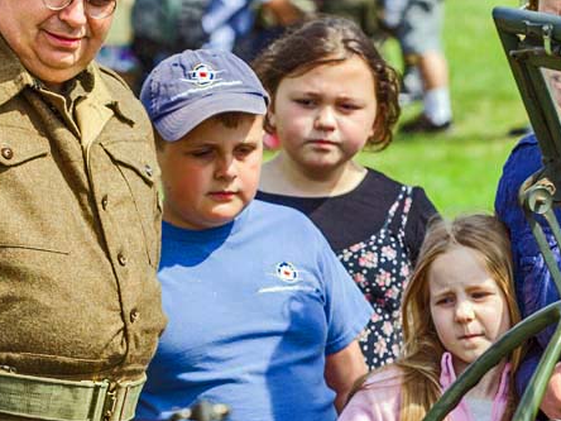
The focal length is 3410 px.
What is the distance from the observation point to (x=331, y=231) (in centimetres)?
800

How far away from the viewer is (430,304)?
23.7 ft

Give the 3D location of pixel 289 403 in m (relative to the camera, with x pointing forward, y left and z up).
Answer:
(7.16, -0.02, -0.41)

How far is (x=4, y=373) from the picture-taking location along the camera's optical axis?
6195mm

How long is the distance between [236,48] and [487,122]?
4.00 m

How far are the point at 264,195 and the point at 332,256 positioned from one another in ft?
2.53

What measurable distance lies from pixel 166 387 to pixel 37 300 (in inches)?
35.1

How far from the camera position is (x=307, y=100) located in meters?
8.09

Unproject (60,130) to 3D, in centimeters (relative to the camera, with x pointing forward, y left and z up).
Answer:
(633, 41, 15)

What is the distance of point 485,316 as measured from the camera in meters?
7.12

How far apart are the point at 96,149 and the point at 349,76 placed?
178 cm

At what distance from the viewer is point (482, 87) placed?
23366 mm

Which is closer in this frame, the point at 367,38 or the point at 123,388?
the point at 123,388

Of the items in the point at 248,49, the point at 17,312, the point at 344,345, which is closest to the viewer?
the point at 17,312

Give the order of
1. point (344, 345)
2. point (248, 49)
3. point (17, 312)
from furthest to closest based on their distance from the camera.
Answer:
1. point (248, 49)
2. point (344, 345)
3. point (17, 312)

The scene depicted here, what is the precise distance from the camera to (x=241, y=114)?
7.11m

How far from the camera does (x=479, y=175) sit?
18.4 m

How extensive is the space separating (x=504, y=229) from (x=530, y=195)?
116cm

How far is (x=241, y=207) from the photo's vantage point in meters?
7.15

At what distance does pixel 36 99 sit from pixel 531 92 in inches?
36.1

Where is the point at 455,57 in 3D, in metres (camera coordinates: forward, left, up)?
(25.33, -1.30, 1.13)

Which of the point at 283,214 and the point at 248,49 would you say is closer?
the point at 283,214

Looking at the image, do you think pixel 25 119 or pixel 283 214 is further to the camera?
pixel 283 214
